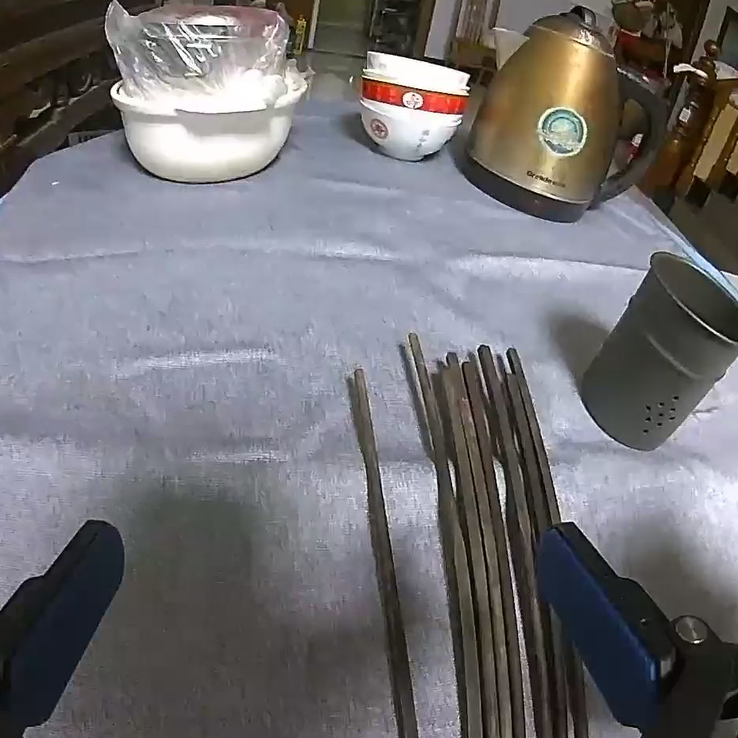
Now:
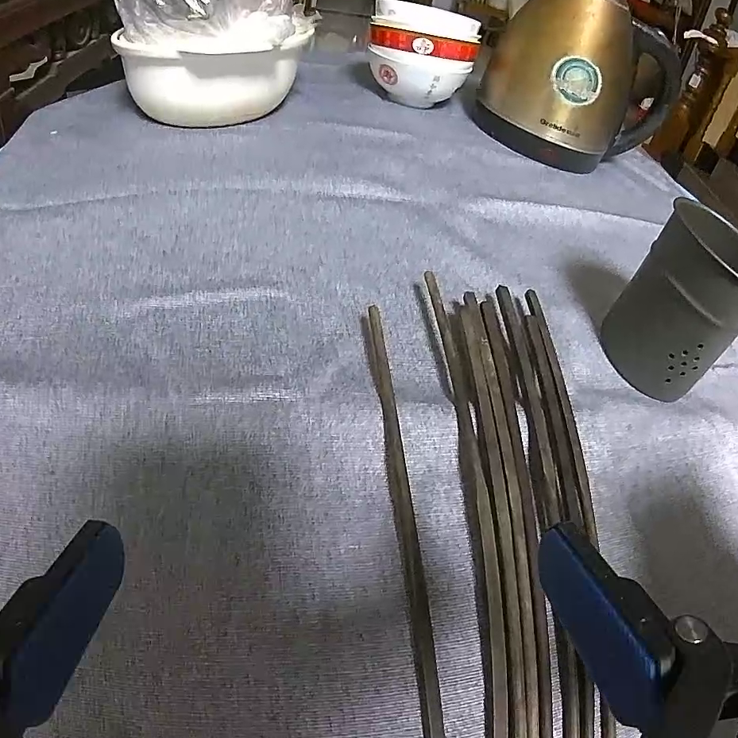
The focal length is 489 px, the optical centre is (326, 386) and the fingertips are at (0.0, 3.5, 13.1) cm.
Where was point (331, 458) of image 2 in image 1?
[317, 516]
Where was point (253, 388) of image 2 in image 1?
[244, 448]
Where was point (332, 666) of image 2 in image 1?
[317, 707]
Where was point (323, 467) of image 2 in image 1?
[310, 524]
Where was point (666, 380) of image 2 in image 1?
[644, 430]
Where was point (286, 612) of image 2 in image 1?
[275, 656]
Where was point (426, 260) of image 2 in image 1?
[411, 319]
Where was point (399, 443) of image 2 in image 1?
[382, 501]
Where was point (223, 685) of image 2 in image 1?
[215, 724]
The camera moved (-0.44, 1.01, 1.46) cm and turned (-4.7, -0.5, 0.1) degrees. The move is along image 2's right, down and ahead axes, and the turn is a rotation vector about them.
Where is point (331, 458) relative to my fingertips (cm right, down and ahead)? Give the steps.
Same point in image 1: (317, 516)
Lens distortion: too large to triangulate
Depth ≈ 21.1 cm
Right of the camera = (x - centre x) · depth / focal length = (331 - 326) · 21.1 / 489 = 0.2 cm
Down from the camera = (y - centre y) · depth / focal length = (458 - 386) · 21.1 / 489 = 3.1 cm
Offset = (right, down, depth) - fingertips = (0.2, 3.1, 21.1) - (0.0, 3.5, 13.1) = (0.2, -0.4, 8.0) cm
Between the fingers? no
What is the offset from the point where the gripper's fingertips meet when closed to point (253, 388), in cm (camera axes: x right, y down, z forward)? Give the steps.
Same point in image 1: (244, 448)
Lens distortion: small
With the camera's turn undone = (244, 448) rotated by (4.7, 0.5, -0.1) degrees = (249, 408)
Disparity in y = 408 - 388 = 20 px
Pixels from centre = 408 - 386 = 22 px
Depth = (focal length · move down - pixels from centre · move ahead) / disparity = (489 · 1.01 - 22 · 1.46) / 20 = (493.89 - 32.12) / 20 = 461.77 / 20 = 23.1 cm
Right of the camera = (x - centre x) · depth / focal length = (253 - 326) · 23.1 / 489 = -3.4 cm
Down from the camera = (y - centre y) · depth / focal length = (388 - 386) · 23.1 / 489 = 0.1 cm
Offset = (right, down, depth) - fingertips = (-3.4, 0.1, 23.1) - (0.0, 3.5, 13.1) = (-3.4, -3.4, 10.0) cm
Between the fingers? no
